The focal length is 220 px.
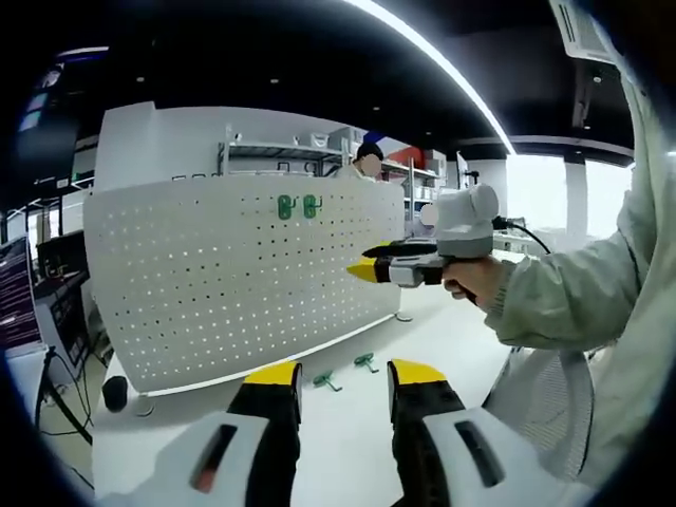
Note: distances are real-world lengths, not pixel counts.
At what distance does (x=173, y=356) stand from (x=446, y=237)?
0.45m

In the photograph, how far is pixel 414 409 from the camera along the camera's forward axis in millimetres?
63

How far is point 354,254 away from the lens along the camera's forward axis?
0.50 m

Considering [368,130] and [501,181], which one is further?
[501,181]

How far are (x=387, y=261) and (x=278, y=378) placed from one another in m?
0.20

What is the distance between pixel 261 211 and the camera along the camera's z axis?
35.2cm

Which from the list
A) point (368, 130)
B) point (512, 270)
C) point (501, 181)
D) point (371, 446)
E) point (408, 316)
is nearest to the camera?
point (512, 270)

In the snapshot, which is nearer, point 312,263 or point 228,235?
point 228,235

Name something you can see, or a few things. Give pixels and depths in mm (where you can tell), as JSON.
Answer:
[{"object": "white table", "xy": [349, 423], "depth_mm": 273}, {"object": "pale sleeve", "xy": [570, 290]}]

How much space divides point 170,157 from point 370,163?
2.29 meters

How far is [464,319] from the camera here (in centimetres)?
56.7

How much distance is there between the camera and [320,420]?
0.909 ft

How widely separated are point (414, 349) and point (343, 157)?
2.65m

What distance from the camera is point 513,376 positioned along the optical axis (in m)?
0.30

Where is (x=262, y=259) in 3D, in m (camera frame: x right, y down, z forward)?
(-0.136, 0.002, 0.367)

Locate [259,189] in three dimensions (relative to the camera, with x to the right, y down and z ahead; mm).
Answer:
(-137, -114, 342)

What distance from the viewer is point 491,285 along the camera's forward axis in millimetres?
200

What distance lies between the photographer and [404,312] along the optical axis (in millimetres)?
649
